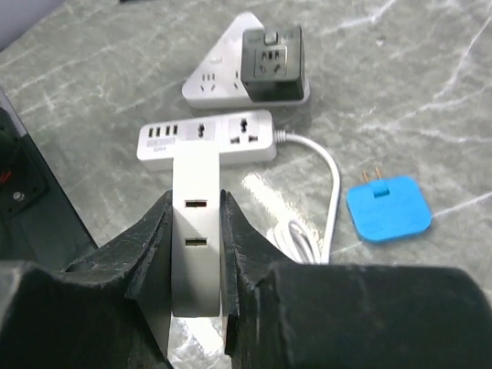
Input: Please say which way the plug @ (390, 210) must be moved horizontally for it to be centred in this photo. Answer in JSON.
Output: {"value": "left"}
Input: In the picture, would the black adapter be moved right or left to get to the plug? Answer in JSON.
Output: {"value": "right"}
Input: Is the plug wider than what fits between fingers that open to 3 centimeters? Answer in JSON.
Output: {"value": true}
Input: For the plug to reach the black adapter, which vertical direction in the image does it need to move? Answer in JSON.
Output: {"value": "up"}
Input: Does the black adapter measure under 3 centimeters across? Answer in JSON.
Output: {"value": false}
